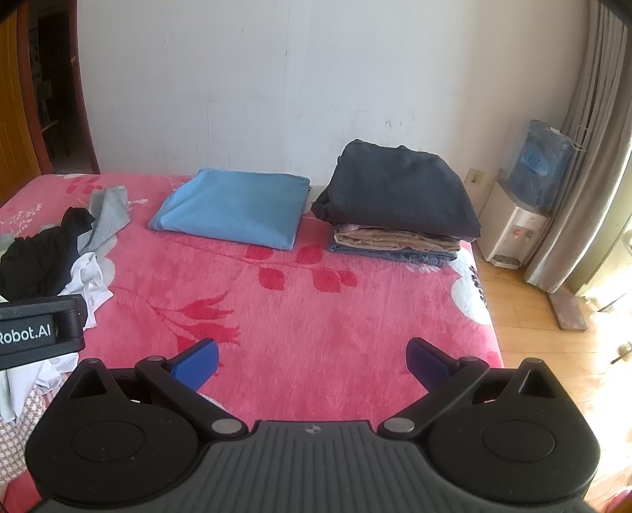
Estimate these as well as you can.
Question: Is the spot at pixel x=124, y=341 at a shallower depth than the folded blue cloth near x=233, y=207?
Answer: yes

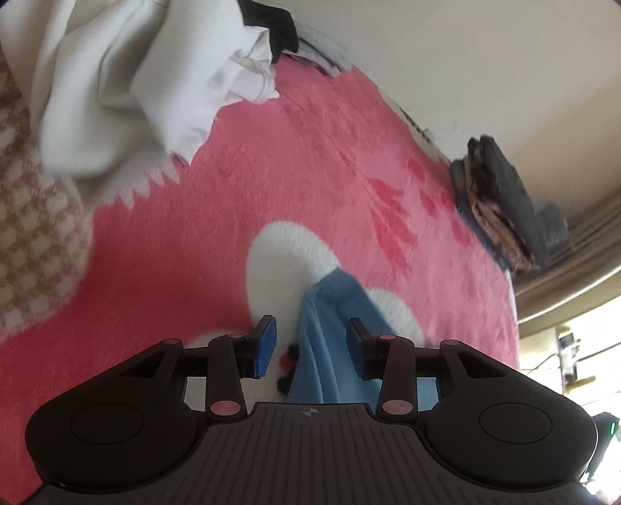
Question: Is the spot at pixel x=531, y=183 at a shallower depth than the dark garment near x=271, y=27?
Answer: no

